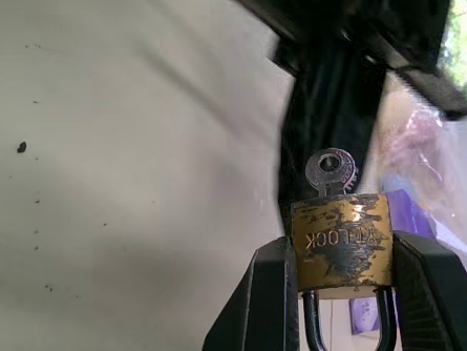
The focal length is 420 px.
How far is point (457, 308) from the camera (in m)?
0.07
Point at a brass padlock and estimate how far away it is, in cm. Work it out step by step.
Pixel: (341, 232)
Edges: (342, 194), (342, 298)
Size in pixels = 298 - 194 = 104 px
Real size ~ 2.5 cm
Depth = focal length * real size / size in pixels = 420 * 2.5 / 104 = 10.1 cm
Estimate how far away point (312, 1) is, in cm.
12.8
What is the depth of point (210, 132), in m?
0.24
